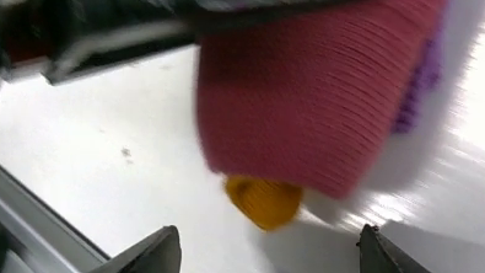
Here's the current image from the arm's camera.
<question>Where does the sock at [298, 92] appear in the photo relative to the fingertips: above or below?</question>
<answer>above</answer>
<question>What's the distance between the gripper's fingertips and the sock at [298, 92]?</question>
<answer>5.6 centimeters</answer>
